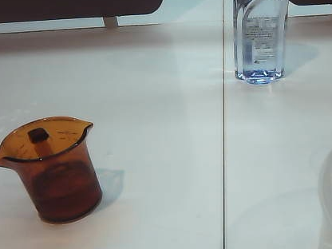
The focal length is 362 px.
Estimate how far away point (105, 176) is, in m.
0.320
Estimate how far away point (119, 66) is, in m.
0.508
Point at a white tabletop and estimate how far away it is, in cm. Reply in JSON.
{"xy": [154, 244], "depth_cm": 25.7}
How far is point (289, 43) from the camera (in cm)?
54.0
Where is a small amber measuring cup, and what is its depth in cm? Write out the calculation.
Pixel: (54, 173)
Endpoints: (38, 119), (53, 223)
Apparent size = √((53 − 38)² + (223 − 119)²) = 105 px
Real size ≈ 8.0 cm
Depth = focal length × real size ÷ apparent size = 362 × 8.0 ÷ 105 = 27.6 cm
